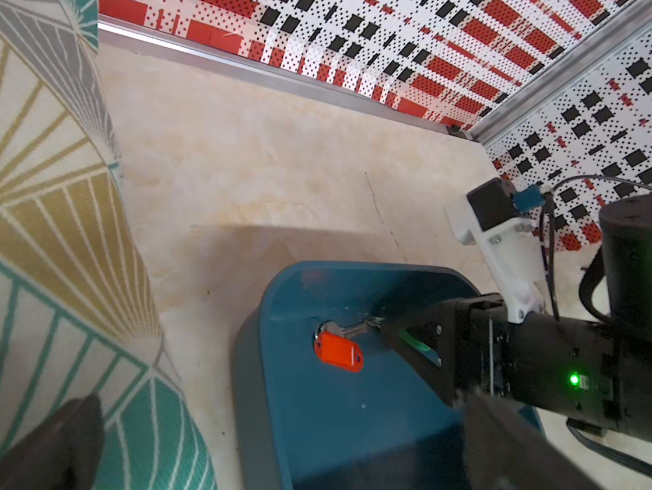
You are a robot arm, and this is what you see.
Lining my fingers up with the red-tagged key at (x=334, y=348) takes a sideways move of 4.4 cm right.
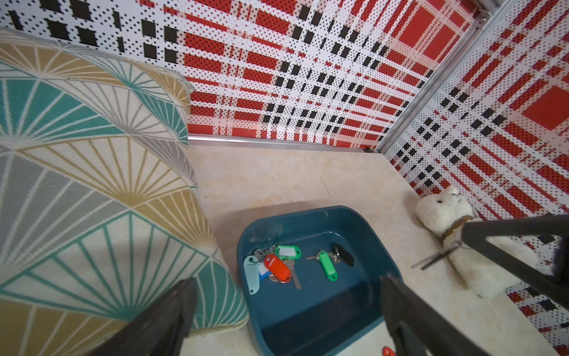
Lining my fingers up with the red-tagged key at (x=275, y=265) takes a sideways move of 1.8 cm left.
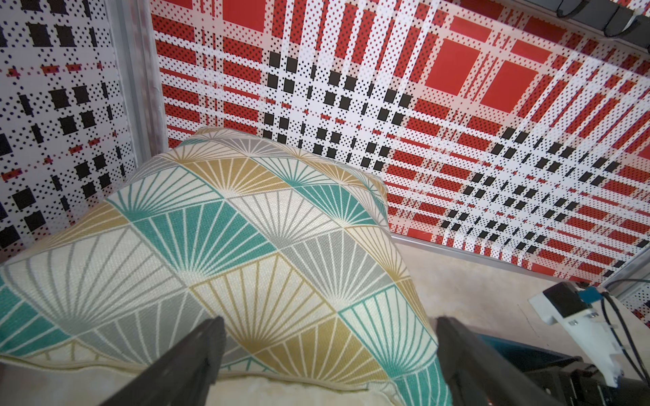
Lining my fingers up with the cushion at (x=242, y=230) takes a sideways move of 8.0 cm left.
